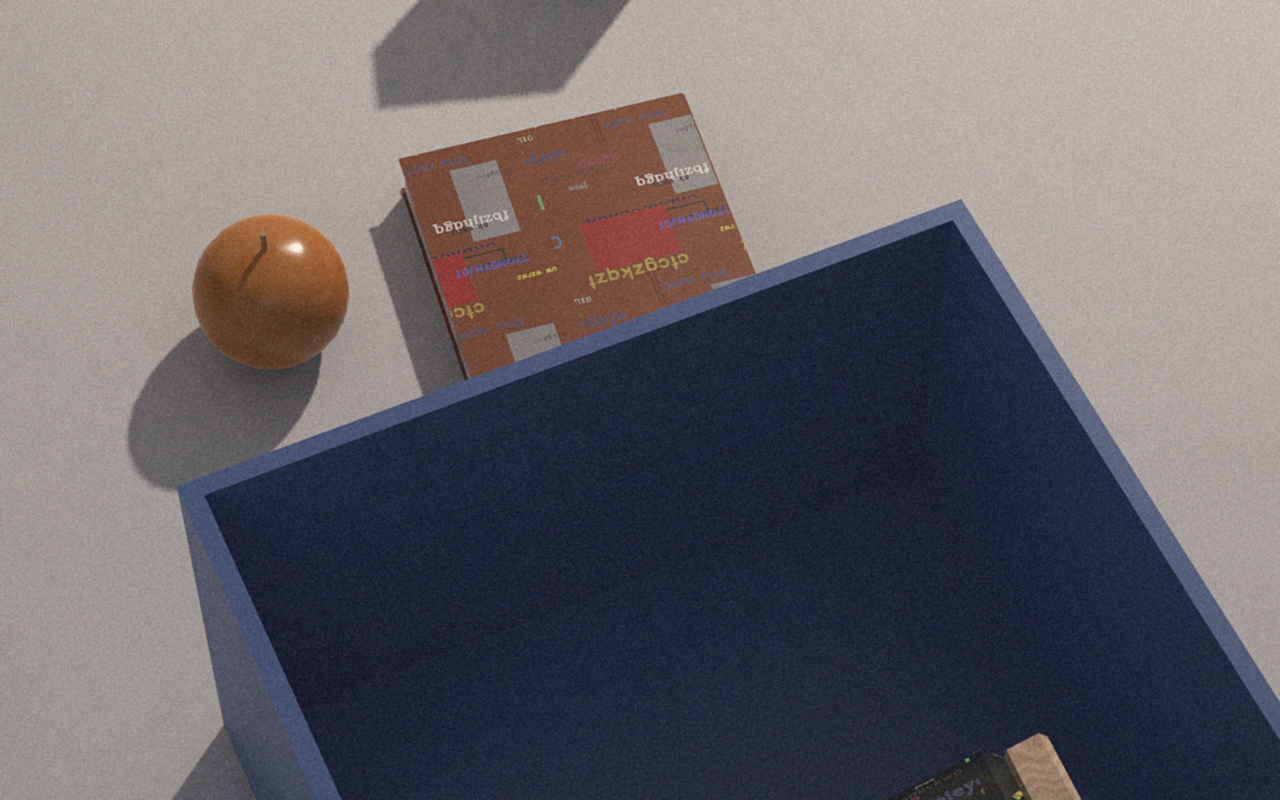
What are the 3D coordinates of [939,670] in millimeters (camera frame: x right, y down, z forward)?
(115, 104, 1302)

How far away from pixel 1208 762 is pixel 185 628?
1.320 feet

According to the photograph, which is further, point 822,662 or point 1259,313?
point 1259,313

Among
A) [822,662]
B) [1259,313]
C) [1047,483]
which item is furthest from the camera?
[1259,313]

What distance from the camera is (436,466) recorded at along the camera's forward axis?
1195 millimetres

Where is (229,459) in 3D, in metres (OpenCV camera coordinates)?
(-0.165, 0.024, 1.356)

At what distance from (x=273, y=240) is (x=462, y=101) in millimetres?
149

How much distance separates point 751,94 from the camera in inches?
57.60

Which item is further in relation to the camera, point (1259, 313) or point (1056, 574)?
point (1259, 313)

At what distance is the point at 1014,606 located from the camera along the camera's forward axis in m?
1.299

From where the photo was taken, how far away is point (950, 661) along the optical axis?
1.304 meters

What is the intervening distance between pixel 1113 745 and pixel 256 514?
32.9 cm

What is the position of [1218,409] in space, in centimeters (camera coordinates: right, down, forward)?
(23.5, 0.4, 137.4)

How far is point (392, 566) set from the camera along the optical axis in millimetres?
1236

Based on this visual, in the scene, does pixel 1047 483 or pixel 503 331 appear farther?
pixel 503 331

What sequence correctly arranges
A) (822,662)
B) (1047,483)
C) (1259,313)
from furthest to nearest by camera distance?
(1259,313)
(822,662)
(1047,483)

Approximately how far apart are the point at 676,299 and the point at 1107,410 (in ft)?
0.593

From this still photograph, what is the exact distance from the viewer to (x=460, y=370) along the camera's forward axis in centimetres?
138.1

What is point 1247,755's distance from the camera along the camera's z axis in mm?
1129

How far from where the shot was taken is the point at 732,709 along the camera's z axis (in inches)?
50.85

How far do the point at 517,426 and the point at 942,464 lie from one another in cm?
20.3

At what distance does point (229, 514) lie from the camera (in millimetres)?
1163

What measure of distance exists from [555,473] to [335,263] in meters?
0.172
